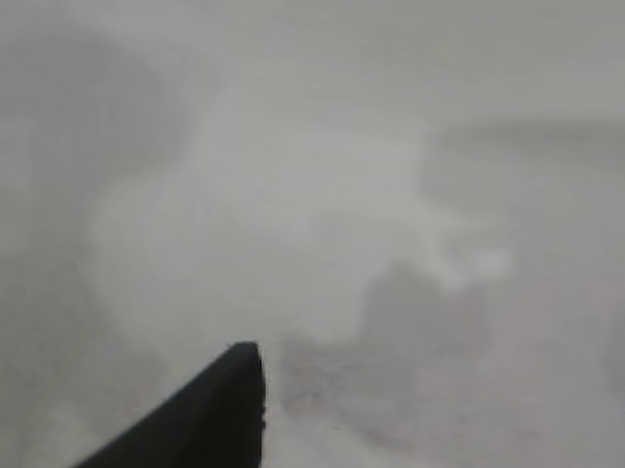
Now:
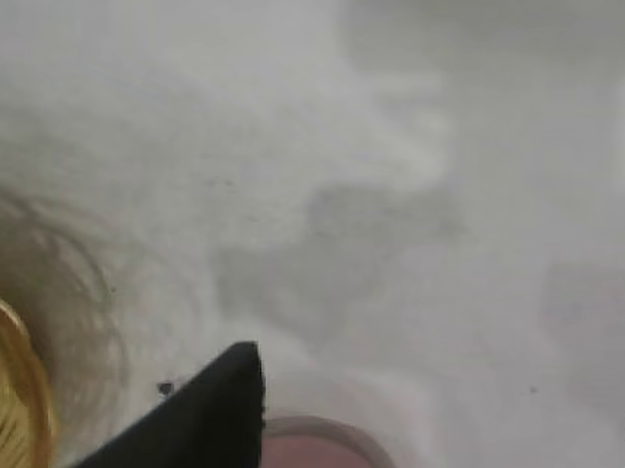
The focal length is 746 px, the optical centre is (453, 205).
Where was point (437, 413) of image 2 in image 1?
out of view
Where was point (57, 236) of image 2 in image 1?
hidden
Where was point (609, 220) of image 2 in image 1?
out of view
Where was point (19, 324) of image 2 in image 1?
out of view
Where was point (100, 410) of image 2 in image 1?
out of view
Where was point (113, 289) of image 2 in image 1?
out of view
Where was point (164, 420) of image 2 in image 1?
on the gripper
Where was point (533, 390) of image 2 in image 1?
out of view
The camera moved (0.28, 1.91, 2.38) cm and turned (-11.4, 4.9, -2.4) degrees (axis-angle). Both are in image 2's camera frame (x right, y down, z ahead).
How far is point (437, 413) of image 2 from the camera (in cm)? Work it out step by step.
Match in image 1: out of view, so can't triangulate
Estimated depth ≈ 22.6 cm
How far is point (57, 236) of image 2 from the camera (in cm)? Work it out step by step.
Match in image 1: hidden, so can't triangulate
Estimated depth ≈ 22.9 cm
